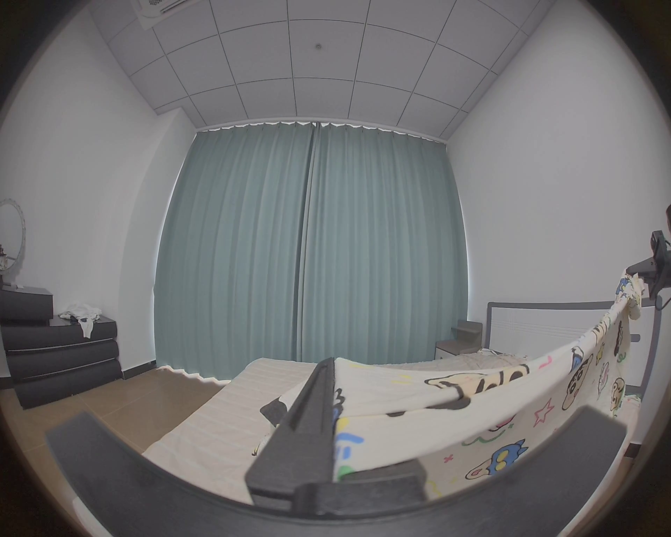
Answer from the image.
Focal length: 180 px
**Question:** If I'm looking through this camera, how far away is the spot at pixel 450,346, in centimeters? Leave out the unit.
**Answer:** 147.6

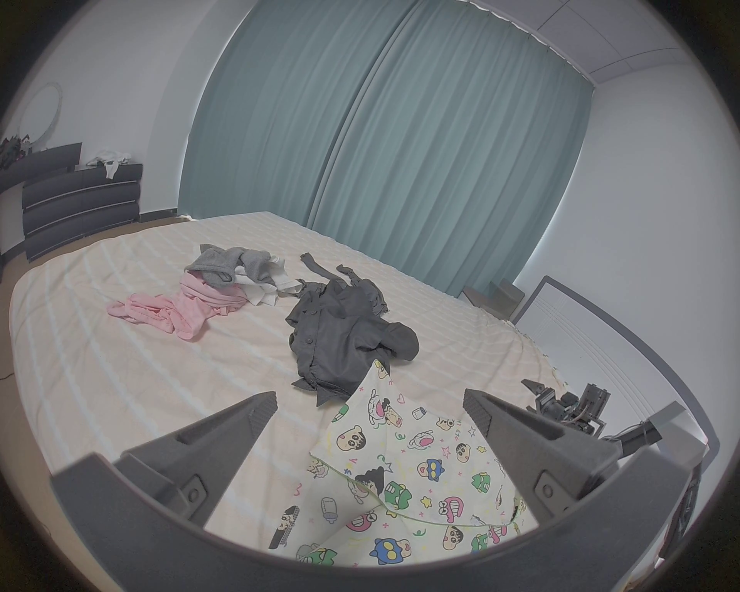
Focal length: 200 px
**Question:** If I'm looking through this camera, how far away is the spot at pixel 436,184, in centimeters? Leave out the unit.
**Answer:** 124.5

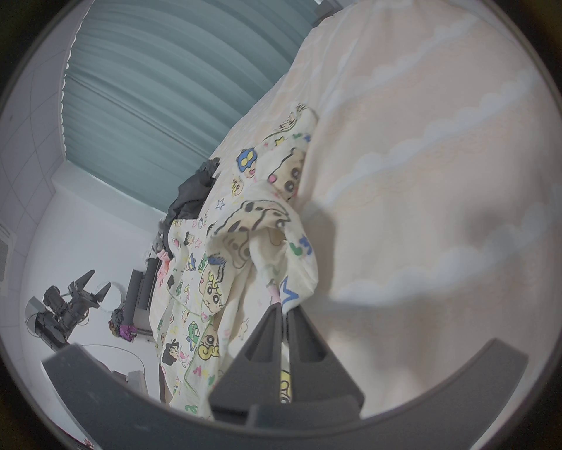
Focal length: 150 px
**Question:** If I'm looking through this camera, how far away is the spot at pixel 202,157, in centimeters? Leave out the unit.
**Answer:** 151.9

